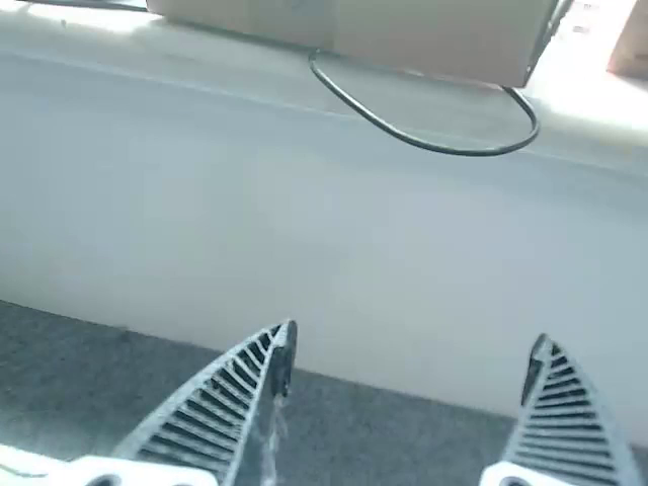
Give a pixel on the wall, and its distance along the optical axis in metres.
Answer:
[324, 203], 0.286 metres

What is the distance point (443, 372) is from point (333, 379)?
0.303 ft

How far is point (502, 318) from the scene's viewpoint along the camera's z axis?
0.314 metres

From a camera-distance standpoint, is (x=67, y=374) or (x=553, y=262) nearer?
(x=553, y=262)

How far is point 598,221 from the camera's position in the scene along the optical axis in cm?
25.5

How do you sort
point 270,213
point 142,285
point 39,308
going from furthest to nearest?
point 39,308
point 142,285
point 270,213

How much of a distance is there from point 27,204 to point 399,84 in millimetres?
300

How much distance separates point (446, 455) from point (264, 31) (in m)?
0.310

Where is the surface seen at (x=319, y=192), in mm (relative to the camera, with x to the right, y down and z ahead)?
(-10, -31, 283)

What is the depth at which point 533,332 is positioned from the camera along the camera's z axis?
0.316m

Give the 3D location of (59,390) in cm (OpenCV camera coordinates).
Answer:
(-21.5, 11.4, 35.6)

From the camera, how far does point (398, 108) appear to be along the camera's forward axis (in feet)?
0.654

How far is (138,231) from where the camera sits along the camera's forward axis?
336mm

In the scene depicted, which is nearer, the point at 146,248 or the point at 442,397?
the point at 146,248

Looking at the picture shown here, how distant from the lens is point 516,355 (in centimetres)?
33.2

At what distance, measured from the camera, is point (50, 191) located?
33.1cm

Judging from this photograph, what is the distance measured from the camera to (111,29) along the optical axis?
21.7 centimetres

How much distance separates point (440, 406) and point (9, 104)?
0.379m
